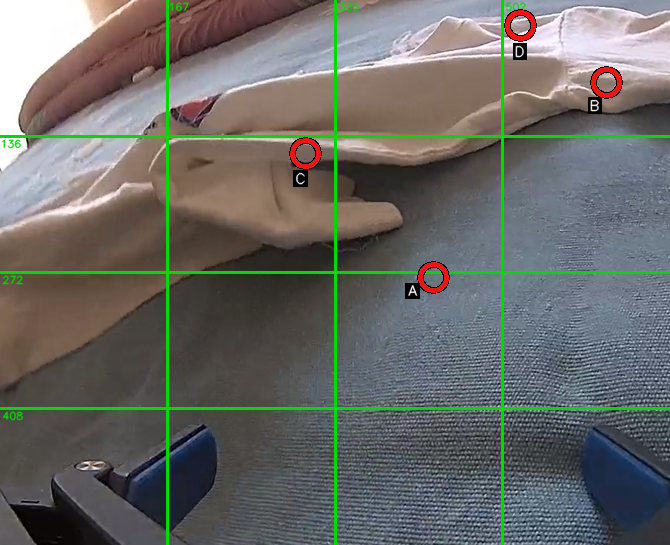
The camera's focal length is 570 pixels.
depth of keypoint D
~16.2 in
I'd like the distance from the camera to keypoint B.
~10.4 in
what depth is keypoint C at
~10.2 in
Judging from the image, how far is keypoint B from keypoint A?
~5.9 in
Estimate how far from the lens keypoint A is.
~8.8 in
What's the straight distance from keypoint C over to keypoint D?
~10.3 in
